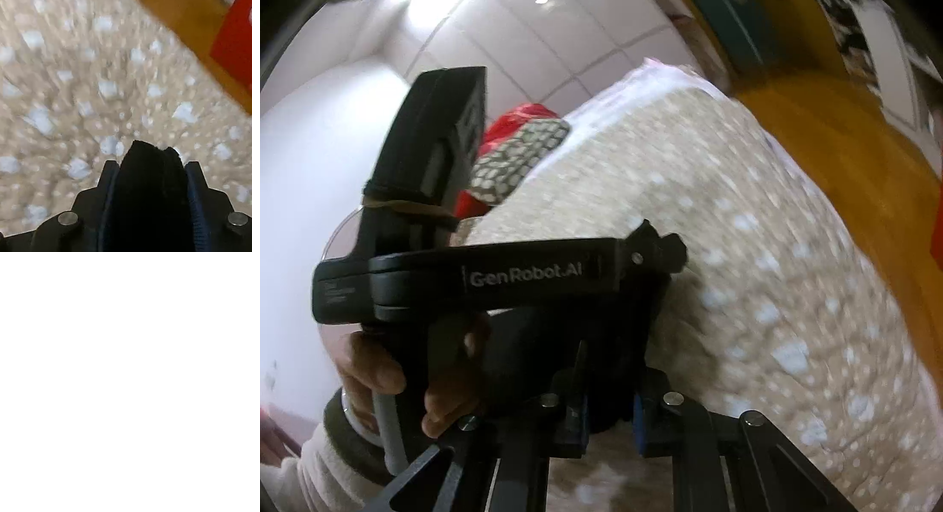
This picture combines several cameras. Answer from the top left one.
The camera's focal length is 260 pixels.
Tell me the distance between the camera and point (91, 173). [inches] No need to be exact. -> about 6 inches
What depth does the camera see point (105, 225) at (inches)? No need to be exact. -> about 3 inches
Is point (61, 69) farther from the camera than point (202, 24)? Answer yes or no. -> no
